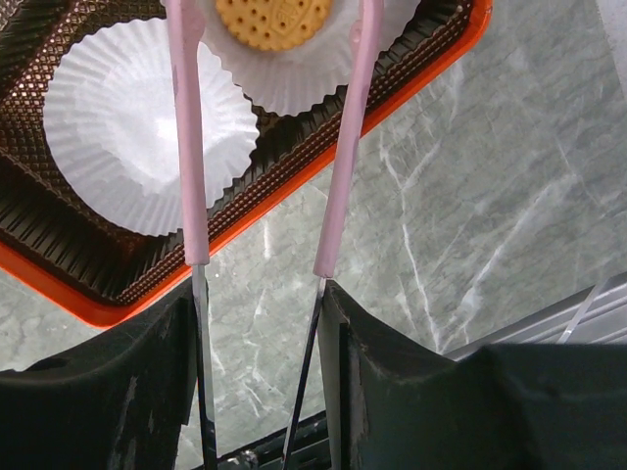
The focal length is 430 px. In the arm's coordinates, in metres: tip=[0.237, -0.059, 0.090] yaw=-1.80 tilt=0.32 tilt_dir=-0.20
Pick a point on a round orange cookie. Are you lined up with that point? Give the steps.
Round orange cookie: pixel (272, 24)
Spot straight below the gripper: (270, 185)
Offset right in the image ≈ 0.003 m
Offset up in the image ≈ 0.077 m
Image right, in the arm's axes = (cos(yaw), sin(yaw)) = (cos(-1.80), sin(-1.80)) = (-0.227, -0.974)
Image up, in the arm's axes = (-sin(yaw), cos(yaw)) = (0.974, -0.227)
Move = offset right * image right + offset up * image up = 0.003 * (-0.227, -0.974) + 0.077 * (0.974, -0.227) = (0.074, -0.020) m
Target = tip + move = (0.237, -0.059) + (0.074, -0.020) = (0.311, -0.079) m
Length of the move = sqrt(0.074^2 + (-0.020)^2) = 0.077 m
Lined up (within 0.02 m)? 0.077 >= 0.02, so no
